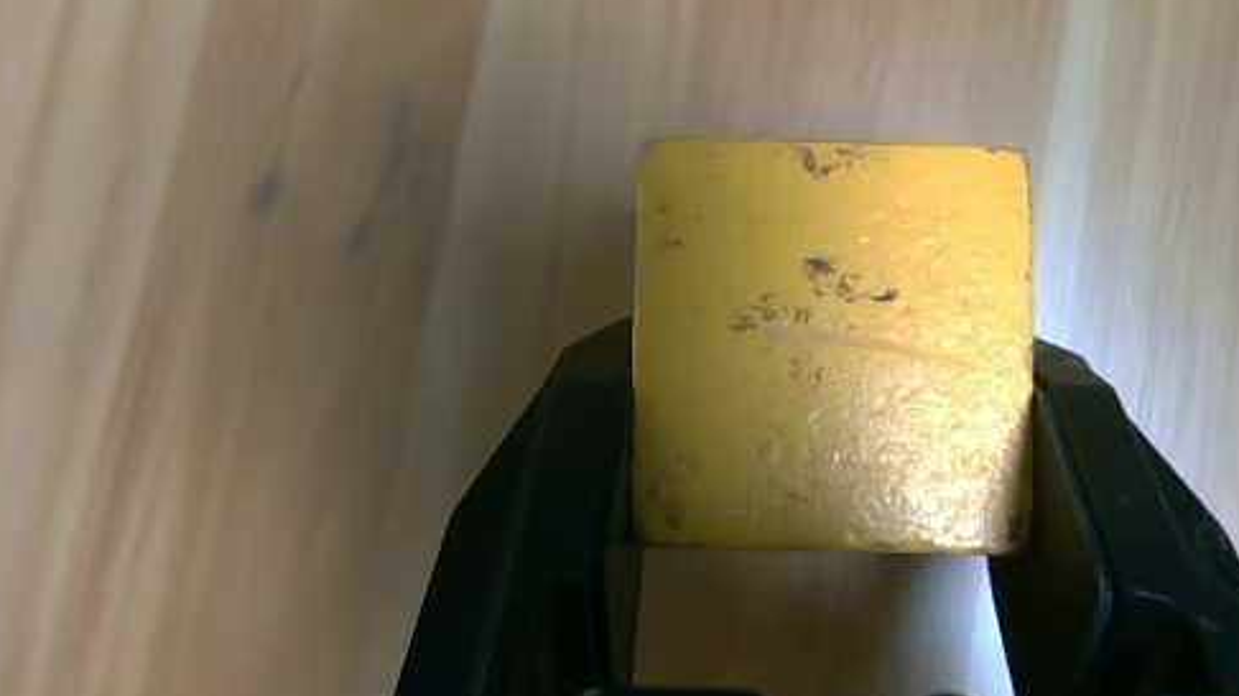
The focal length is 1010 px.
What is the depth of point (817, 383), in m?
0.10
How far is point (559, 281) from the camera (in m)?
0.14
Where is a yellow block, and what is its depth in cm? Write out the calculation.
Pixel: (834, 312)
Opposite edges: (829, 546), (837, 143)
Span in the image = sqrt((837 - 829)^2 + (546 - 143)^2) = 403 px
Physical span ≈ 3.8 cm
Distance = focal length * physical span / span in the image = 1010 * 3.8 / 403 = 9.5 cm
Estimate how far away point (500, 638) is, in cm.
7.2
